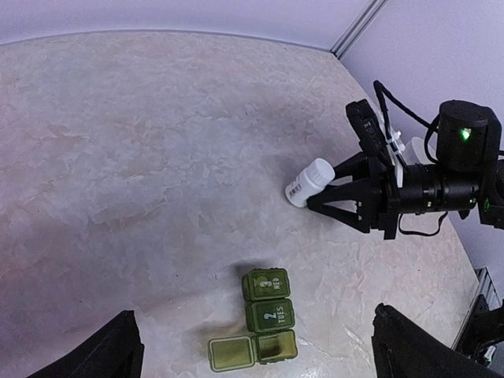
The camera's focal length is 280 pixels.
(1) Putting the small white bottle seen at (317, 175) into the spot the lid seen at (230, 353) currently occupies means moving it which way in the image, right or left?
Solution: Left
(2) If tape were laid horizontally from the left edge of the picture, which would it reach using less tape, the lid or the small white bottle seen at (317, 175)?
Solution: The lid
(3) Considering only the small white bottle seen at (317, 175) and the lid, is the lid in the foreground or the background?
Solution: The foreground
